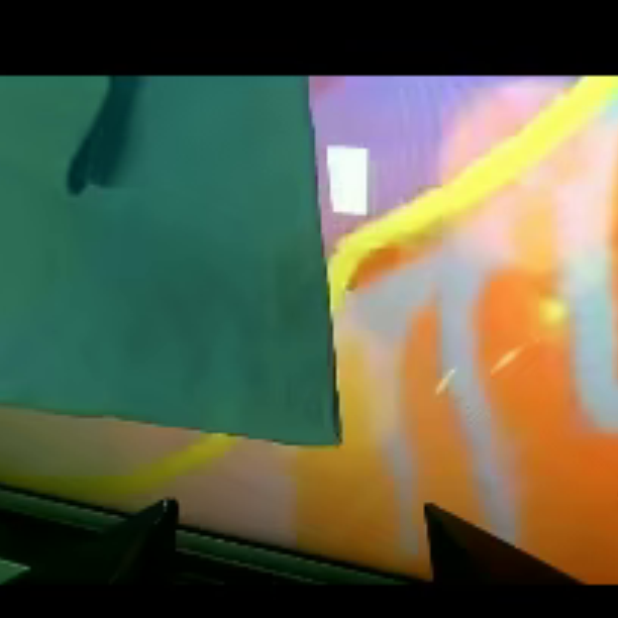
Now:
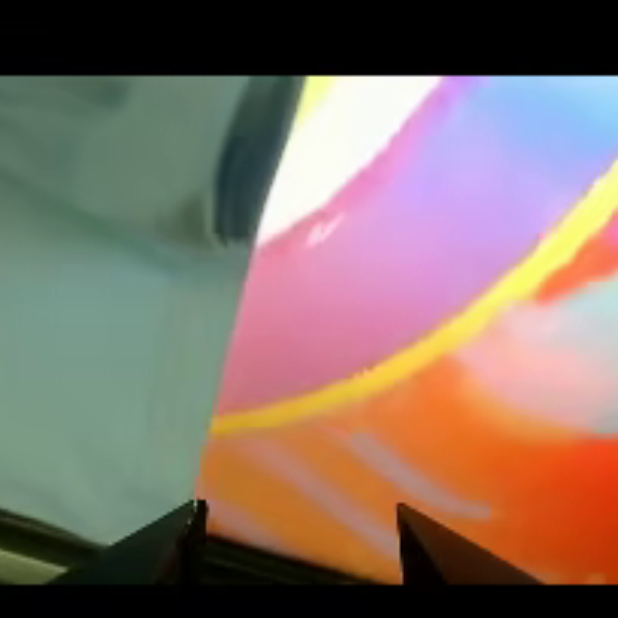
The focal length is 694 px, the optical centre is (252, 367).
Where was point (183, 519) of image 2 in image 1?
on the gripper
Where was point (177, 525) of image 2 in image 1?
on the gripper
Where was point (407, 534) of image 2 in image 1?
on the gripper
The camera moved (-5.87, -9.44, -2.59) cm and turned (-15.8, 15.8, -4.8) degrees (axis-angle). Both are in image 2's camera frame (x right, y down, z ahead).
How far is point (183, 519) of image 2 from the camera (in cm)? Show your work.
Same point in image 1: it moves with the camera, so can't triangulate
Depth ≈ 17.9 cm
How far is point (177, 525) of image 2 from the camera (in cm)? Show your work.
Same point in image 1: it moves with the camera, so can't triangulate
Depth ≈ 17.2 cm
